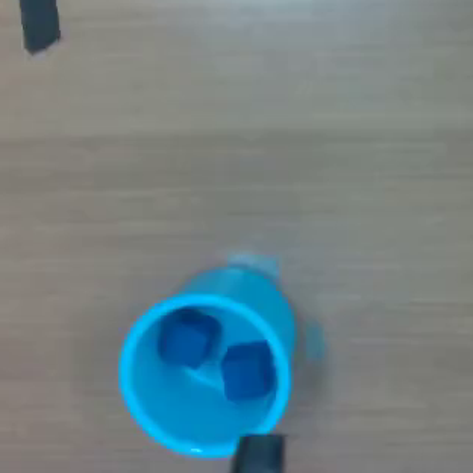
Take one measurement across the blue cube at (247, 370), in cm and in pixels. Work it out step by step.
Real size ≈ 3.3 cm
Edge pixels: (244, 343), (251, 397)
Apparent size = √((251 - 244)² + (397 - 343)²) = 54 px
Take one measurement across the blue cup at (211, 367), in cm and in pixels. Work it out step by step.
Real size ≈ 10.9 cm
Edge pixels: (136, 418), (292, 314)
Apparent size = √((292 - 136)² + (418 - 314)²) = 187 px
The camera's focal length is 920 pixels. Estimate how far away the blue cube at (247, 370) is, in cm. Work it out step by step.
Depth = focal length × real size / apparent size = 920 × 3.3 / 54 = 56.2 cm
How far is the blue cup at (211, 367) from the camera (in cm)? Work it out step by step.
Depth = focal length × real size / apparent size = 920 × 10.9 / 187 = 53.6 cm
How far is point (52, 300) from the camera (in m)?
0.612
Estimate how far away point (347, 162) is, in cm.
57.6
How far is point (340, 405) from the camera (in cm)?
60.9
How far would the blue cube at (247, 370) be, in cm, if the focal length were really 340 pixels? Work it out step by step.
Depth = focal length × real size / apparent size = 340 × 3.3 / 54 = 20.8 cm
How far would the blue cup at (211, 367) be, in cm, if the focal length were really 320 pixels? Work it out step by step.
Depth = focal length × real size / apparent size = 320 × 10.9 / 187 = 18.7 cm
